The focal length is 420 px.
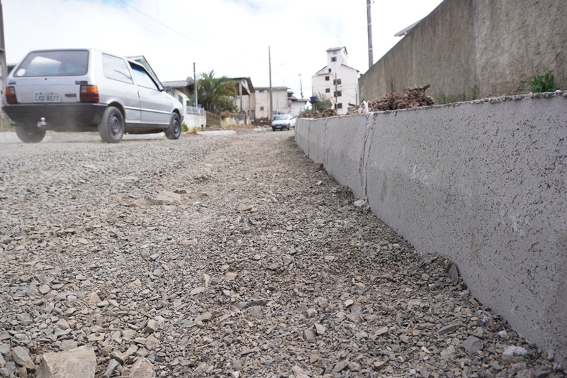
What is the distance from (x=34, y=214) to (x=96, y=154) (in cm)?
300

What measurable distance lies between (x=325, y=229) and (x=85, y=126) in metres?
6.78

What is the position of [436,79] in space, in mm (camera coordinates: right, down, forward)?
(2542, -1828, 7055)

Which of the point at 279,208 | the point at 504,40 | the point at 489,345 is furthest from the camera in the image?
the point at 504,40

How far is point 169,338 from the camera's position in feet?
6.43

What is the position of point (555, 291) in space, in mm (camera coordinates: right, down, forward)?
(869, 326, 1355)

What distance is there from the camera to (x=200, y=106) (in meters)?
40.5

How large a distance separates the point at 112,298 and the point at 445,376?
1.70m

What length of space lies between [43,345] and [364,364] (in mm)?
1426

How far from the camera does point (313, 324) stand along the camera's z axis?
6.40 feet

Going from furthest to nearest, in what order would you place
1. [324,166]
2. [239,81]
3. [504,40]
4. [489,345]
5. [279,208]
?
[239,81] → [324,166] → [504,40] → [279,208] → [489,345]

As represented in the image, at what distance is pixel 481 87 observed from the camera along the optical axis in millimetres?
5188

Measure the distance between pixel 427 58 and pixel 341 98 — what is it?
205 feet

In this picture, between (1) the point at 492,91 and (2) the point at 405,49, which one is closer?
(1) the point at 492,91

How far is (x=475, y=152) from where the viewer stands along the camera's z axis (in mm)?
1865

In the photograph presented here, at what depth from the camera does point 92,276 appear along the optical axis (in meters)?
2.50

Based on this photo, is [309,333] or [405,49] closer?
[309,333]

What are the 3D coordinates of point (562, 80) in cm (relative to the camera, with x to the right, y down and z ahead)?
(233, -91, 354)

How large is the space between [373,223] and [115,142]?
6891mm

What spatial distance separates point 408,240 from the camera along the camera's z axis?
102 inches

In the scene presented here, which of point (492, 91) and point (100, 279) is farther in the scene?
point (492, 91)

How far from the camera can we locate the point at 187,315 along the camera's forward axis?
2.12 metres

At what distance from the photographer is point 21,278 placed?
7.95 feet
